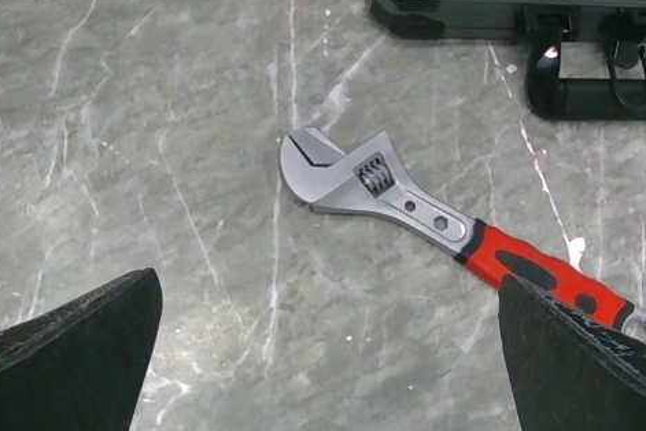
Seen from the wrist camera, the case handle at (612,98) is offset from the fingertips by 170 mm right.
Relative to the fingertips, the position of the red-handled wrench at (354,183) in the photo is higher.
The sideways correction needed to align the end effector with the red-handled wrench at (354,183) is 7 mm right.
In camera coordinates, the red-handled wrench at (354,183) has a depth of 347 mm.
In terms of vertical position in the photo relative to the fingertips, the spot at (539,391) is further down.
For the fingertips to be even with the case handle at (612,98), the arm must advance 217 mm.
